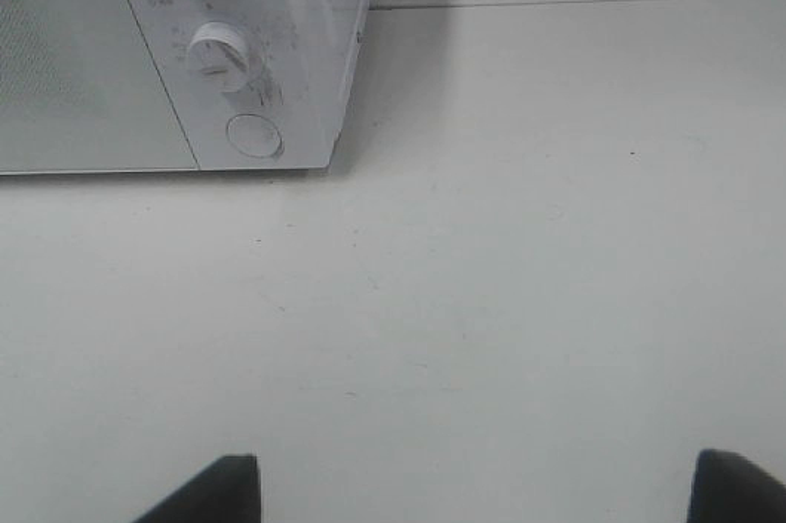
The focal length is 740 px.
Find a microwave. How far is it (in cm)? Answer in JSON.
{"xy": [126, 79], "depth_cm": 47.0}
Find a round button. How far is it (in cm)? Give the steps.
Pixel: (252, 134)
Opposite edges: (227, 136), (281, 136)
Size in the image = 281 - 227 = 54 px
Physical size ≈ 3.6 cm
Depth = focal length · physical size / size in the image = 740 · 3.6 / 54 = 49.3 cm
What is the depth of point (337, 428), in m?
0.409
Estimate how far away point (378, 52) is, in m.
0.644
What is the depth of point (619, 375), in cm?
42.4
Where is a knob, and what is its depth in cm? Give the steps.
Pixel: (223, 52)
Opposite edges: (207, 82), (242, 31)
Size in the image = √((242 - 207)² + (82 - 31)²) = 62 px
Physical size ≈ 3.7 cm
Depth = focal length · physical size / size in the image = 740 · 3.7 / 62 = 44.2 cm
